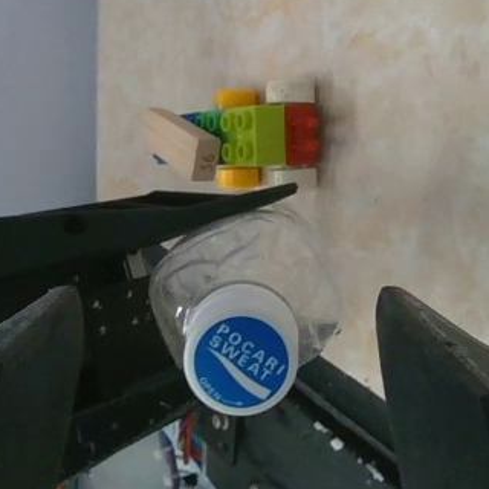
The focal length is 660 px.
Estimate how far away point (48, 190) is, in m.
0.764
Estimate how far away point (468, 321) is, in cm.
28.7
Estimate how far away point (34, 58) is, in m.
0.727
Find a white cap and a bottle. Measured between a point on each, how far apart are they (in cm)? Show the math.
White cap: at (240, 347), depth ≈ 16.7 cm
Bottle: at (240, 286), depth ≈ 17.6 cm
Offset across the image ≈ 1.4 cm
Depth offset = 17.6 - 16.7 = 0.9 cm
Total distance = √(offset across the image² + depth offset²) = √(1.4² + 0.9²) = 1.7 cm
